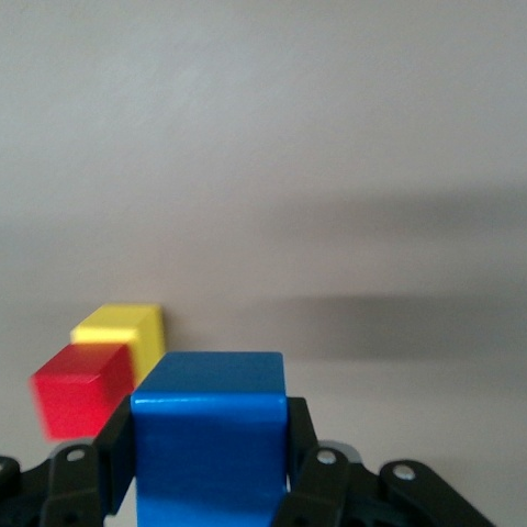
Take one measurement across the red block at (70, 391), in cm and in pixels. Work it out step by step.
Actual size ≈ 6.4 cm
Endpoints: (33, 396), (133, 384)
Size in pixels = √((133 - 33)² + (396 - 384)²) = 101 px
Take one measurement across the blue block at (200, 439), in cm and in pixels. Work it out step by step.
Actual size ≈ 4.7 cm
Endpoints: (136, 439), (284, 439)
Size in pixels = 284 - 136 = 148 px
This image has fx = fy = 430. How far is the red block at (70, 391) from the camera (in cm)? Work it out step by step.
Distance from the camera = focal length × actual size / size in pixels = 430 × 6.4 / 101 = 27.2 cm
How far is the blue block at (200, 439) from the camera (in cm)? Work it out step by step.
Distance from the camera = focal length × actual size / size in pixels = 430 × 4.7 / 148 = 13.7 cm
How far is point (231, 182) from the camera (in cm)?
30.9
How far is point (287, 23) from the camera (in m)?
0.273
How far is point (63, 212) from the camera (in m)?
0.338
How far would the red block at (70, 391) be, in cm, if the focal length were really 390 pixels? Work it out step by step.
Distance from the camera = focal length × actual size / size in pixels = 390 × 6.4 / 101 = 24.7 cm
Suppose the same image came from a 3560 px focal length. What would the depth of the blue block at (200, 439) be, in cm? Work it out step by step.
Distance from the camera = focal length × actual size / size in pixels = 3560 × 4.7 / 148 = 113.1 cm
